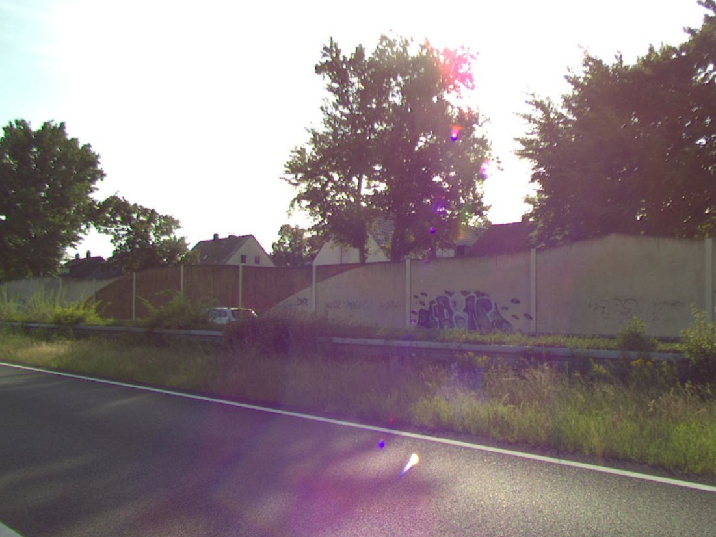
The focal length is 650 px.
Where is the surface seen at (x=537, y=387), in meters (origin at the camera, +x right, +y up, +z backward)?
(2.25, -1.45, -7.91)

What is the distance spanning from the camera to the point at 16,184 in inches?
2595

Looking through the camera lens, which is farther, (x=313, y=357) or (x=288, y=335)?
(x=288, y=335)

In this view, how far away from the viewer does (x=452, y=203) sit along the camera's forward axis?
34077 millimetres

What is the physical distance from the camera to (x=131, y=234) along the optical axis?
50491 millimetres

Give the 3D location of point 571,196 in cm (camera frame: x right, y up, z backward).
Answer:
(799, 262, -2362)

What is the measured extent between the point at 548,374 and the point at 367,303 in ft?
67.2

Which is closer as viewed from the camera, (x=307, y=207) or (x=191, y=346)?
(x=191, y=346)

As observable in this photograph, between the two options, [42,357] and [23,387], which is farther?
[42,357]

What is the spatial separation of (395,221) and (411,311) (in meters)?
9.89

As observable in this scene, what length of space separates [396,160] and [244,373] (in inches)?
1093

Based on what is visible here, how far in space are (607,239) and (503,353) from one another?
13049mm

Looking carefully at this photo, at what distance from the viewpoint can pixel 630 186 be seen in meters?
22.1

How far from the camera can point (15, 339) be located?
20956mm

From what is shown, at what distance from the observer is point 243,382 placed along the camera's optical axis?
1061 cm

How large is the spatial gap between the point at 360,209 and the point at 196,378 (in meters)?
25.3

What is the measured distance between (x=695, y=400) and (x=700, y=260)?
13.7m

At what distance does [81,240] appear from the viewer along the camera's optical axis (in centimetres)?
6855

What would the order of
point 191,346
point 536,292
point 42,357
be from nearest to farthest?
point 191,346 < point 42,357 < point 536,292

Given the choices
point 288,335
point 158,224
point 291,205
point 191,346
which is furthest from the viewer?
point 158,224

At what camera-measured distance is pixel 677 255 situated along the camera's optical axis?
762 inches

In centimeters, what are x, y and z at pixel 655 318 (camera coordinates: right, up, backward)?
(939, -152, -1974)

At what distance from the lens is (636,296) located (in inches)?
795
